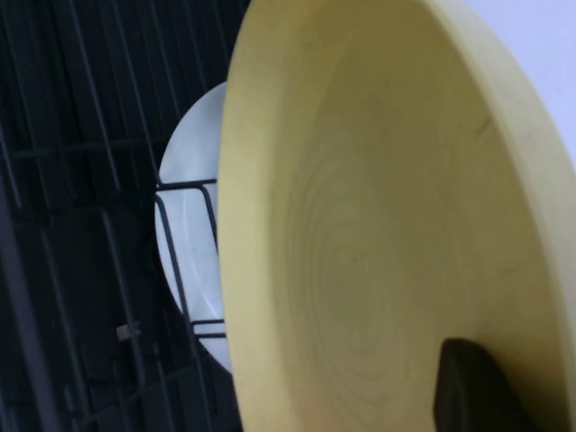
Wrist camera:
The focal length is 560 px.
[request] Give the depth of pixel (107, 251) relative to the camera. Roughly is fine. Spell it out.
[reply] thirty-four centimetres
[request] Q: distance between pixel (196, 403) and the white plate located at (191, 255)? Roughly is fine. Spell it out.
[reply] eleven centimetres
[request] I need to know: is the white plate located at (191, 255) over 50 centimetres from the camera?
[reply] no
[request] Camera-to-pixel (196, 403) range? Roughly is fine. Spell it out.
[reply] thirty-eight centimetres
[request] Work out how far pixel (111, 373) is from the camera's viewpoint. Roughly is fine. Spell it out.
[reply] thirty-three centimetres
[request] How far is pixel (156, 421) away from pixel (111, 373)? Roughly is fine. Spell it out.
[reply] five centimetres
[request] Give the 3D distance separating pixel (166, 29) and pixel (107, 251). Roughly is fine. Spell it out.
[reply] sixteen centimetres
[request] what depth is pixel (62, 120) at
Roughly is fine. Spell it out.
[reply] thirty-two centimetres
